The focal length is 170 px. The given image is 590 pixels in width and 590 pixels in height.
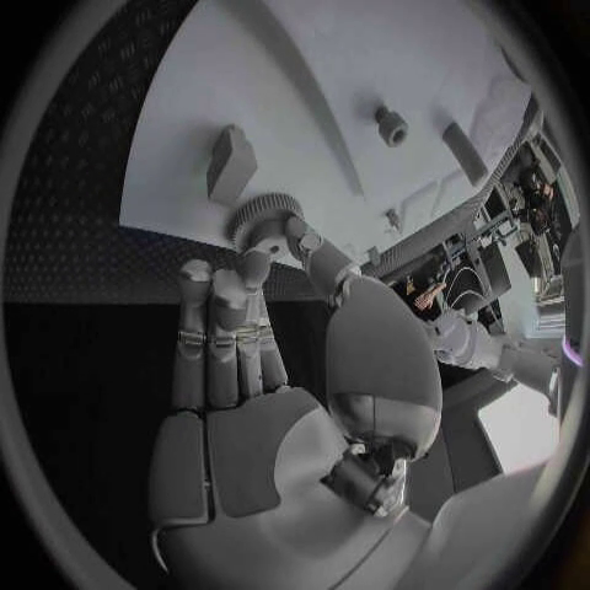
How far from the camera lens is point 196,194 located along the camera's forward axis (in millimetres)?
83

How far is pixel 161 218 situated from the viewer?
84 millimetres

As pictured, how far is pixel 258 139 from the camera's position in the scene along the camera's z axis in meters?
0.069

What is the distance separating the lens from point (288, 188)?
0.106 meters

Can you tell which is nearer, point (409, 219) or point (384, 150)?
point (384, 150)

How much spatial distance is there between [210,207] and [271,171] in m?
0.043

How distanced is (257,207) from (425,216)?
281mm

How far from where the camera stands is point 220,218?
0.354 feet

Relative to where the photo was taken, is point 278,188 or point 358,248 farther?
point 358,248

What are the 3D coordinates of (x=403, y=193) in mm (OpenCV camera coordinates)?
(126, -90, 146)

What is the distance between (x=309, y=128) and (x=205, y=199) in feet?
0.225

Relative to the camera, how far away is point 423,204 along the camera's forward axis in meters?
0.166

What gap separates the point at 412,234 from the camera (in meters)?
0.295

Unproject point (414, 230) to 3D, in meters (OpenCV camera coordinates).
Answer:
(0.243, -0.100, 0.261)

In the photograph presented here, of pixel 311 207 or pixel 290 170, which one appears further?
pixel 311 207

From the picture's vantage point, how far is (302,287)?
363 millimetres

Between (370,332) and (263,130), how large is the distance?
89 millimetres
